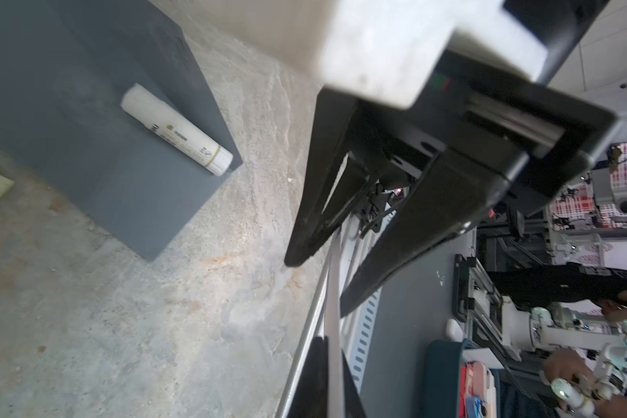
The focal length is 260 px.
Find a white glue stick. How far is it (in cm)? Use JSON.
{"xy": [144, 107], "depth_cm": 21.7}
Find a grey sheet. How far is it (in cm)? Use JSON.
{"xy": [64, 36], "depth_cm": 19.7}
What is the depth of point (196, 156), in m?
0.243
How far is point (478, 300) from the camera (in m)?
0.717
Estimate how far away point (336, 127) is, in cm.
10.9
